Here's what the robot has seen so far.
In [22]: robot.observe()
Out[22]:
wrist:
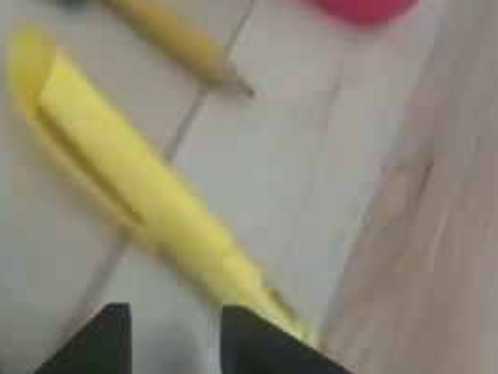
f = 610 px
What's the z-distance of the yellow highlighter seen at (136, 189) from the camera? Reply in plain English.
The camera is 4.8 in from the yellow highlighter seen at (136, 189).

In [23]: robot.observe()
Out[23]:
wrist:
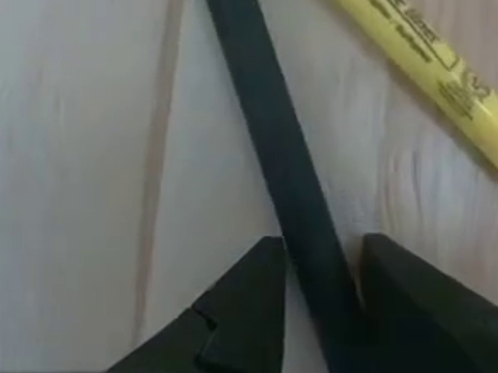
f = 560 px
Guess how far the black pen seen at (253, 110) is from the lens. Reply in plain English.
Looks like 4.2 in.

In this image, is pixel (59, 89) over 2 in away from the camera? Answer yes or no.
yes

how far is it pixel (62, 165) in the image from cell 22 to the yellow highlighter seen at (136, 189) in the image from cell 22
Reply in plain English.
0.6 in

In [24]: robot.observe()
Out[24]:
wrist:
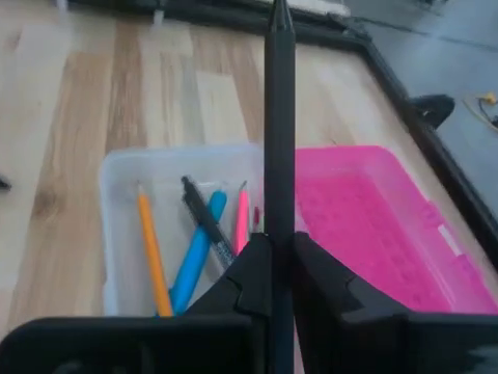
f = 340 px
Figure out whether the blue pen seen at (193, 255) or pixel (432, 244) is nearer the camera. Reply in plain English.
The blue pen seen at (193, 255) sits closer.

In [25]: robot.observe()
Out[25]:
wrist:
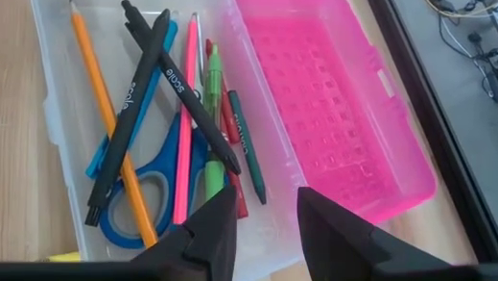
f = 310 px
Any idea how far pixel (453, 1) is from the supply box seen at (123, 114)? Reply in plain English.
It comes to 125.3 in.

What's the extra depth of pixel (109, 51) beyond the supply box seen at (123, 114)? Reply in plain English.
1.6 in.

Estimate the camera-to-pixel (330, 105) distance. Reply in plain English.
About 11.3 in from the camera.

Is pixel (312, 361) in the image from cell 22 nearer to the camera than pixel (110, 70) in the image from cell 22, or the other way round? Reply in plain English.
Pixel (312, 361) in the image from cell 22 is closest.

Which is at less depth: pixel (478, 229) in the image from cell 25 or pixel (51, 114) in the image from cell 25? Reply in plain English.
Pixel (51, 114) in the image from cell 25, by the look of it.

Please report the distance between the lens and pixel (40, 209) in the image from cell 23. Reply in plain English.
That's 4.5 in.

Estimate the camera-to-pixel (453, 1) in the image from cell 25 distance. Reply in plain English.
Pixel (453, 1) in the image from cell 25 sits about 102.1 in away.

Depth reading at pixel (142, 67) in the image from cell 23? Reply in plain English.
Looks like 4.4 in.

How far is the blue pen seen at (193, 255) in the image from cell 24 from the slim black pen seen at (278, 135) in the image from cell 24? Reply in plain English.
I'd say 5.8 in.

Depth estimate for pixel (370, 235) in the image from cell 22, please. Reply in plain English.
About 5.6 in.

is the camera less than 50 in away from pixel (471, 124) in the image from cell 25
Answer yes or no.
no

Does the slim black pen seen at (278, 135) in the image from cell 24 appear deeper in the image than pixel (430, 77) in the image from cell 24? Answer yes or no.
no

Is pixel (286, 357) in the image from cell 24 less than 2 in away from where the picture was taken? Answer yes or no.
no

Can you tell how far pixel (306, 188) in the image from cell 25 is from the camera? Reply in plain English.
About 4.1 in from the camera.

